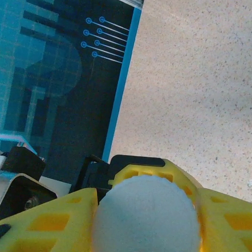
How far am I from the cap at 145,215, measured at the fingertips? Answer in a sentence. The separation between the fingertips and the cap at 145,215 measures 1.1 cm.
